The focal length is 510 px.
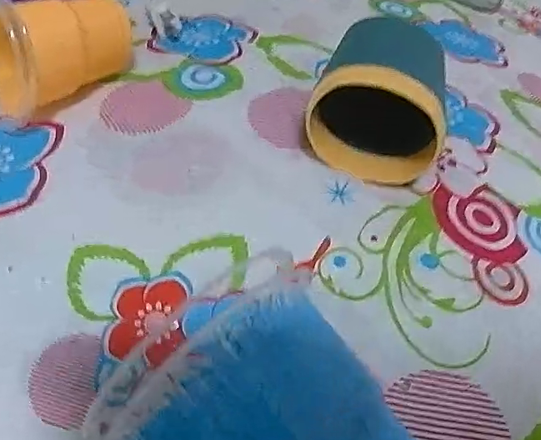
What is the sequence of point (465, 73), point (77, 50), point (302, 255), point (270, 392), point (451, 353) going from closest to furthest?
point (270, 392), point (451, 353), point (302, 255), point (77, 50), point (465, 73)

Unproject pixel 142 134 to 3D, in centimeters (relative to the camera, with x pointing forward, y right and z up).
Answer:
(26.9, -6.8, 4.8)

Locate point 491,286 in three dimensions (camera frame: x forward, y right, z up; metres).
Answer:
(0.217, 0.100, -0.027)

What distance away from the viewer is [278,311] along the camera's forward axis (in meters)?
0.11

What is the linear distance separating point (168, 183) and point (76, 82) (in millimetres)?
93

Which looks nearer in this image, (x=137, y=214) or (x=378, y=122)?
(x=137, y=214)

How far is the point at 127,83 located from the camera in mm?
305

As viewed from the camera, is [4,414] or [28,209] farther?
[28,209]

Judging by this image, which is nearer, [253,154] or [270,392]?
[270,392]

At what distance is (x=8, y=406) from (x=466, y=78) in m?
0.36

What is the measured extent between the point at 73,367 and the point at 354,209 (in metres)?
0.14

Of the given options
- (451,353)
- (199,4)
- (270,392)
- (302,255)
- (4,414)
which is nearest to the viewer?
(270,392)

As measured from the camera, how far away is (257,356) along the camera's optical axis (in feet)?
0.35

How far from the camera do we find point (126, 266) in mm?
207

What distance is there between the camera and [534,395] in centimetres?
18.0

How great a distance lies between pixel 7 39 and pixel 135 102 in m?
0.09

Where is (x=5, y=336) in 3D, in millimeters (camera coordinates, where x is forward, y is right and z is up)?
(178, -104, -41)

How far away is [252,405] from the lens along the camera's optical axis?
4.06 inches

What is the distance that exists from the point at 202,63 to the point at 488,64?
0.23 m

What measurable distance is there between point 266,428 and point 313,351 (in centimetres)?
2.0

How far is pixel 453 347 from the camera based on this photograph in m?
0.19

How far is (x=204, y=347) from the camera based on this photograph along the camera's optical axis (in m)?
0.11

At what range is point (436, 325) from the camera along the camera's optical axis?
7.85 inches
